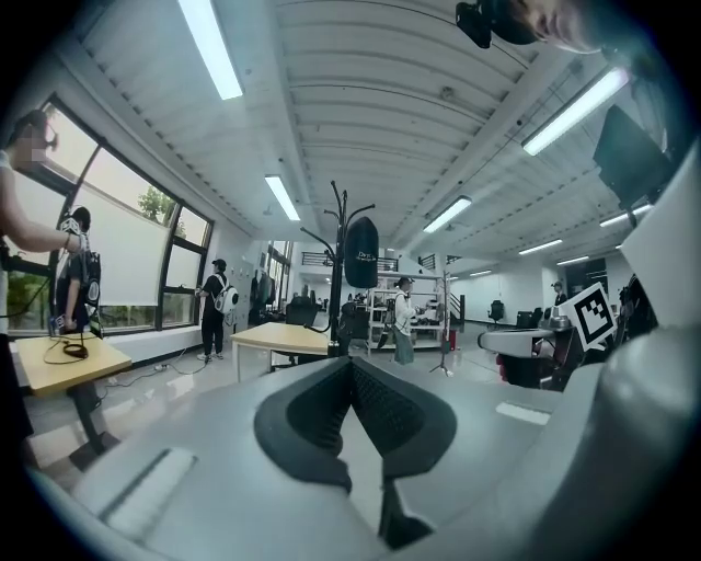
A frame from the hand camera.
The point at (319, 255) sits 4.97 metres from the camera.
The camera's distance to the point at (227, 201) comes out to 2.66 metres.
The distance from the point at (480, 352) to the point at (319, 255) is 5.06 metres.
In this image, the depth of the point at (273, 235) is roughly 4.12 metres.
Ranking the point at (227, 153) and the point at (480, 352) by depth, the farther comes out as the point at (480, 352).
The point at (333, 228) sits 3.95 metres from the camera.
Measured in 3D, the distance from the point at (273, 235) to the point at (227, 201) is 1.55 metres.
